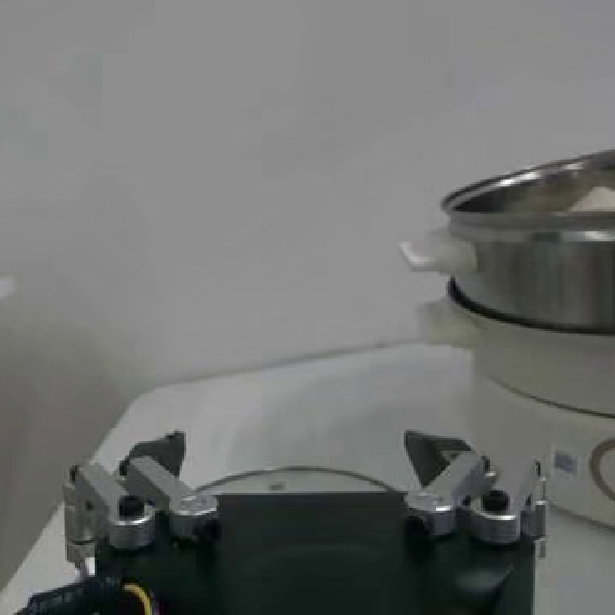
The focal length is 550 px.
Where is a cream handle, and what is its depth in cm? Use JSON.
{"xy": [438, 253], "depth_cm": 39.8}
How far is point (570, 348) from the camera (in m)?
0.337
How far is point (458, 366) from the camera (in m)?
0.657
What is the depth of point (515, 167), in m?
0.682
